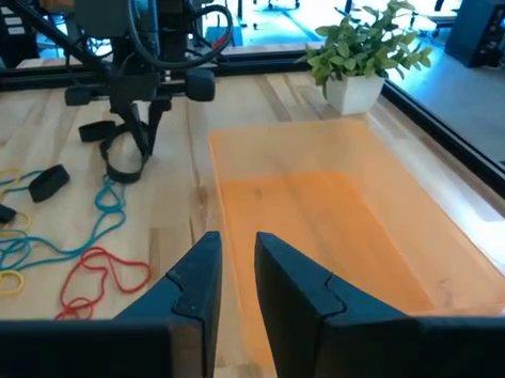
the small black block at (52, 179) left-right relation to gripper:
Left
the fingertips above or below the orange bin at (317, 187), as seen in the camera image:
Below
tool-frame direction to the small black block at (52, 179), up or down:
Down
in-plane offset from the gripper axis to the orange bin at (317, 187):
118 millimetres right; 90 millimetres down
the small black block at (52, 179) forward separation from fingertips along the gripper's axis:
301 millimetres
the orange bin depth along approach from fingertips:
301 millimetres
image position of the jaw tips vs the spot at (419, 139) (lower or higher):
Lower
